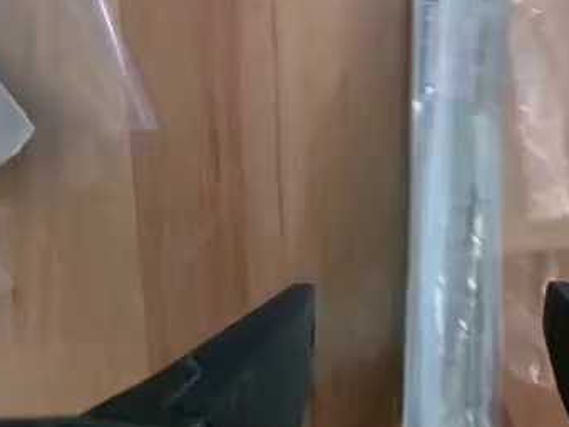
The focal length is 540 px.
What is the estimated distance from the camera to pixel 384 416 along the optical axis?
164mm

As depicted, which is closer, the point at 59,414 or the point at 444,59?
the point at 444,59

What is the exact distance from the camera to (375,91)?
151 millimetres

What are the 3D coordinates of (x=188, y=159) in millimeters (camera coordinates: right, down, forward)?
(-25, -14, 154)

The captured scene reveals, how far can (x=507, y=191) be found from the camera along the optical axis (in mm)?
152

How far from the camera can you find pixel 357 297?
0.518ft

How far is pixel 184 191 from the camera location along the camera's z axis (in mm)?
155

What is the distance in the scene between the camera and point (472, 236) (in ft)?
0.488

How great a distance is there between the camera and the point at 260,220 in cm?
15.6

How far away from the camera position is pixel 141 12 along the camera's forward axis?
0.491 ft

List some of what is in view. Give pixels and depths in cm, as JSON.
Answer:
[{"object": "long silvery wrapper", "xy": [452, 166], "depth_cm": 14.6}]

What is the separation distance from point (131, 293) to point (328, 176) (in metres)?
0.064

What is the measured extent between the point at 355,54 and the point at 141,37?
0.185 ft

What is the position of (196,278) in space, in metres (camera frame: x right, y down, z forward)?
(-0.024, 0.018, 0.159)

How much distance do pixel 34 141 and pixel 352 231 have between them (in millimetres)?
87
